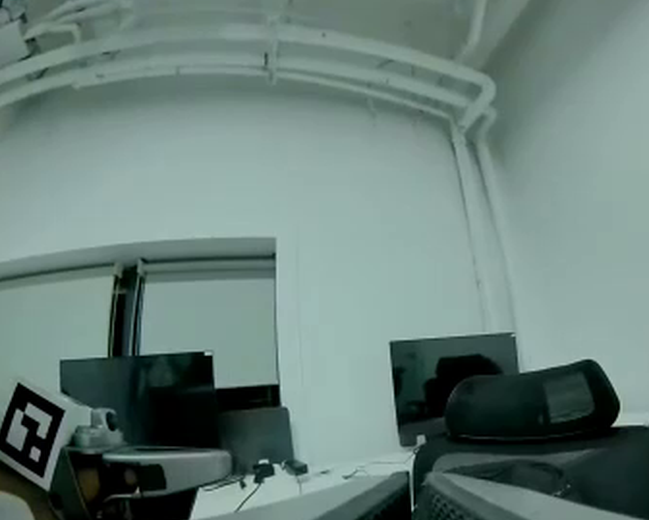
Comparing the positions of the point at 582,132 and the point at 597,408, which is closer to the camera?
the point at 597,408

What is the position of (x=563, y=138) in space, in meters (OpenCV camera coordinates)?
(1.365, -0.839, 1.398)

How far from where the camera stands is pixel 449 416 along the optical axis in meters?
0.547

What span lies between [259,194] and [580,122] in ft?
6.116

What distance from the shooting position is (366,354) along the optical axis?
131.5cm

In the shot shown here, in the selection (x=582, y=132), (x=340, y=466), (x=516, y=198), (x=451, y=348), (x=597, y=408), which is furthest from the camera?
(x=516, y=198)

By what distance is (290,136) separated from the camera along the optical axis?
1.842m

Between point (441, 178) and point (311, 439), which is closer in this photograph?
point (311, 439)

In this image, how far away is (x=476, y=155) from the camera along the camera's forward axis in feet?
6.607

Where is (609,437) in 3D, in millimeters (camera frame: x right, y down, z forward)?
(491, 300, 289)

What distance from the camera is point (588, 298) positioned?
1.110 meters

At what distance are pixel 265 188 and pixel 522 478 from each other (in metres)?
1.654

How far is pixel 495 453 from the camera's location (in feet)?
1.448

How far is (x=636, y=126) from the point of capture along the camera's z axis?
0.931 meters

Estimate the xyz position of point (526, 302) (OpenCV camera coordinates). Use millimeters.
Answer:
(1191, 214, 1462)

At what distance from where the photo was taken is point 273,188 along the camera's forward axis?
1.658 metres

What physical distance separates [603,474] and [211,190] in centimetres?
186.6

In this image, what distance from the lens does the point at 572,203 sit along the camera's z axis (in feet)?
4.221

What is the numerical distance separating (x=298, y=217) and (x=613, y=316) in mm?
1695

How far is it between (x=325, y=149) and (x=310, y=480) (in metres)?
1.710

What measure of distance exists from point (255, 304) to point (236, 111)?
4.020 ft

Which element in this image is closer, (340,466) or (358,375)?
(340,466)

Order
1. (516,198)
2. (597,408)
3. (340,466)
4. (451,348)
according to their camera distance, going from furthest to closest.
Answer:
(516,198), (451,348), (340,466), (597,408)
